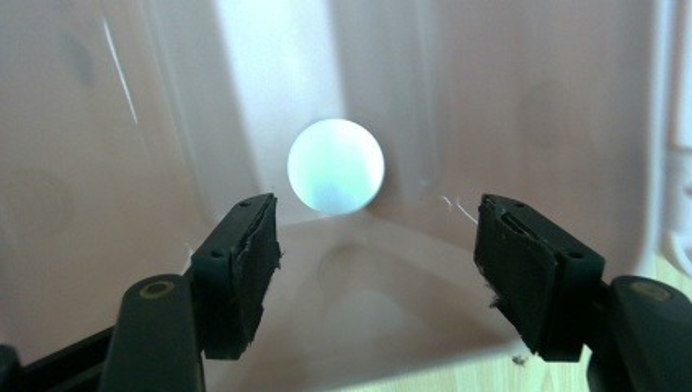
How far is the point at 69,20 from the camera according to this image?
0.562 ft

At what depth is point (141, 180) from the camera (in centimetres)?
19.1

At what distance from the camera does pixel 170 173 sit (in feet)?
0.631

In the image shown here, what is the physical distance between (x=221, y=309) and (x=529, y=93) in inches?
8.03

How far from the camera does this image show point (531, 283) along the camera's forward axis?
7.6 cm

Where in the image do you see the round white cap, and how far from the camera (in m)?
(333, 169), 0.143 m

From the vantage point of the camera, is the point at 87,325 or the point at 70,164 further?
the point at 87,325

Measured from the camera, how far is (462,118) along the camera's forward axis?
20.3 centimetres

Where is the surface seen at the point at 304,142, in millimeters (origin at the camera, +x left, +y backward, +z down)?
(16, -140, -21)

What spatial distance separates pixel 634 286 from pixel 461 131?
0.151 meters

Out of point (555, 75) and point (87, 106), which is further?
point (555, 75)

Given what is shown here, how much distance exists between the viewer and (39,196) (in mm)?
189

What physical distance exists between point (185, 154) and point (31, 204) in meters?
0.086

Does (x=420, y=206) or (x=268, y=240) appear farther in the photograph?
(x=420, y=206)

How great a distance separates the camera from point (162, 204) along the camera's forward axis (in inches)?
7.70

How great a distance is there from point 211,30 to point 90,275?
0.152 meters

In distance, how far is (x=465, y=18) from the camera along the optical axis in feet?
0.618

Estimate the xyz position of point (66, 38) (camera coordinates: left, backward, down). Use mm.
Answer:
(137, -173, -77)
